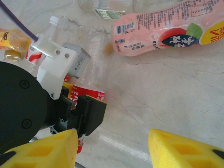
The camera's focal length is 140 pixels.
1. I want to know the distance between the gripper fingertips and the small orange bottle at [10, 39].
411 millimeters
